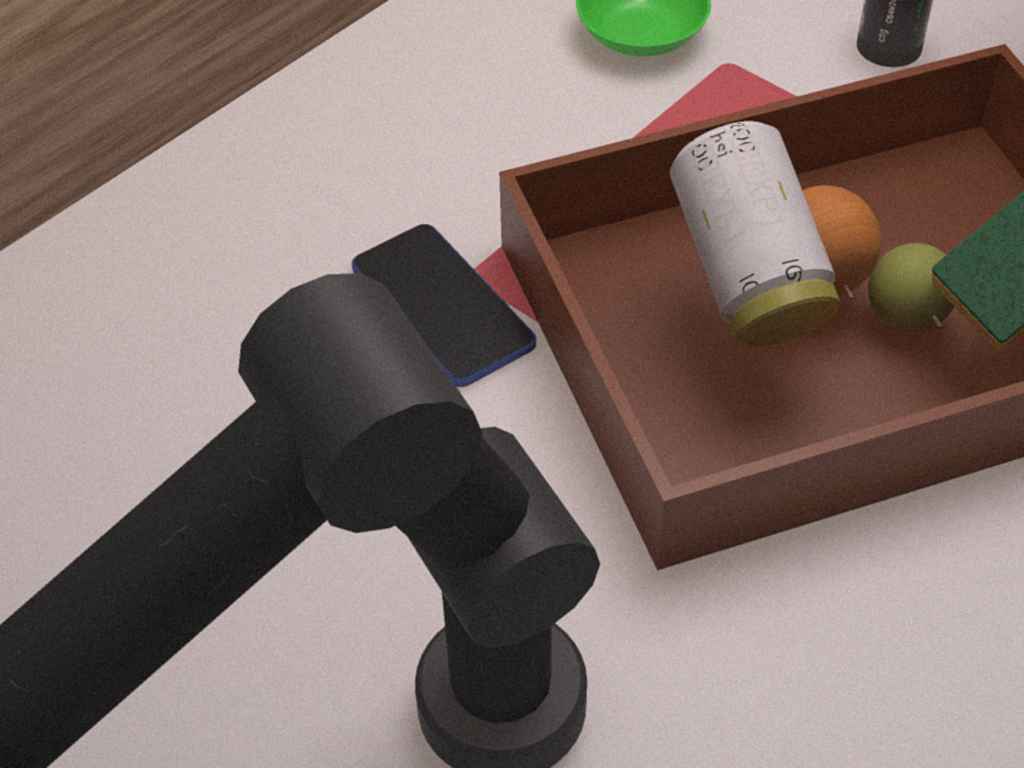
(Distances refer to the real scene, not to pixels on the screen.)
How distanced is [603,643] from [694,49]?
1.854 ft

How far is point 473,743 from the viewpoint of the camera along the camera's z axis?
0.923m

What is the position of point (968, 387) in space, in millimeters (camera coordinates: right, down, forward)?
(309, 2, 1119)

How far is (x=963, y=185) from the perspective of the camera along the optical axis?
124.3 centimetres

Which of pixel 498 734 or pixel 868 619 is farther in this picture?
pixel 868 619

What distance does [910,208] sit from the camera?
122.9 cm

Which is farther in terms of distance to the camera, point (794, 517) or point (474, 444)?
point (794, 517)

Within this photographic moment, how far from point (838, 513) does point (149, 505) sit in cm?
51.9

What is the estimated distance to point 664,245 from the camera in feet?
3.966

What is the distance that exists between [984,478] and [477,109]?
19.55 inches

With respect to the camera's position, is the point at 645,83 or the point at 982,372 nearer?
the point at 982,372

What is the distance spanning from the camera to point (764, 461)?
99.3cm

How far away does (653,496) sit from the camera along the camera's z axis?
995 millimetres

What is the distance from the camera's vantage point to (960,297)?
107.0 cm

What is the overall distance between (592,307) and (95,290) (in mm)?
359

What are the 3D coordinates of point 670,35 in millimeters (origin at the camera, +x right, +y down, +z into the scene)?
(130, -287, 1360)

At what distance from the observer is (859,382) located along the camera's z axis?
44.24 inches
